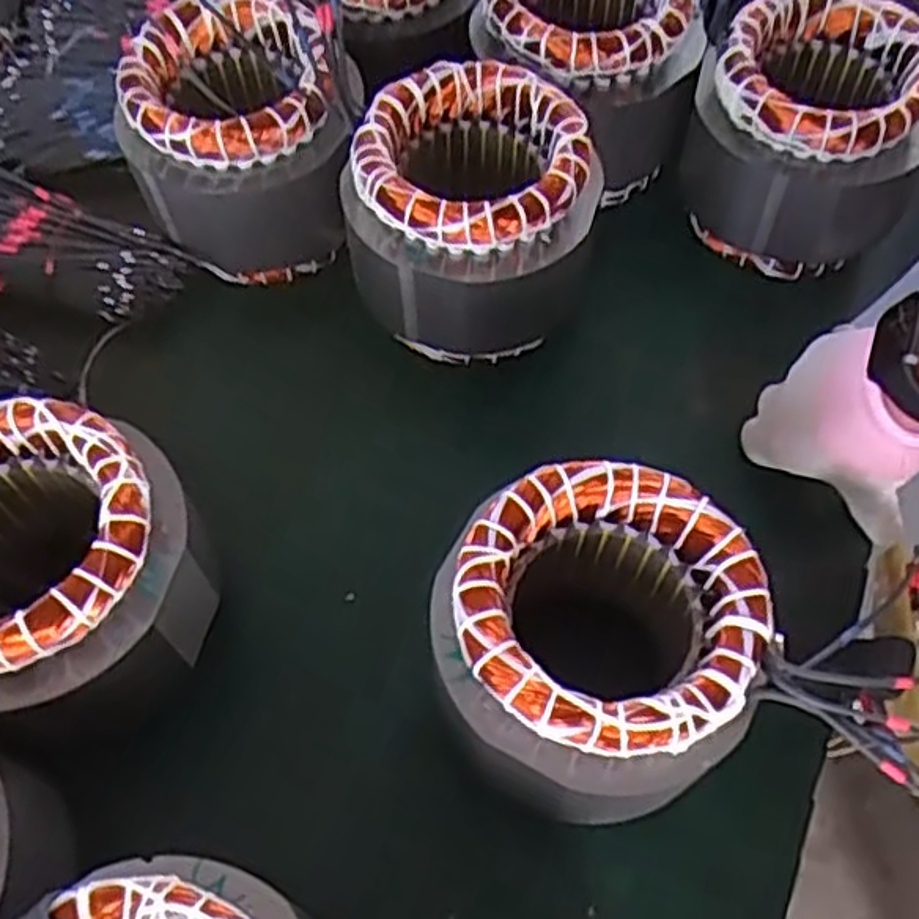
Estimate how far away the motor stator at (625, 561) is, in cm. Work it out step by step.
Edges: (600, 459), (600, 824)
Actual size ≈ 17.2 cm
Size in pixels = 824 - 459 = 365 px
Focal length ≈ 970 px
Distance from the camera = focal length × actual size / size in pixels = 970 × 17.2 / 365 = 45.7 cm
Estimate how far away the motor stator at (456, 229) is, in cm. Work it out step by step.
Edges: (469, 61), (469, 363)
Actual size ≈ 18.2 cm
Size in pixels = 363 - 61 = 302 px
Distance from the camera = focal length × actual size / size in pixels = 970 × 18.2 / 302 = 58.5 cm
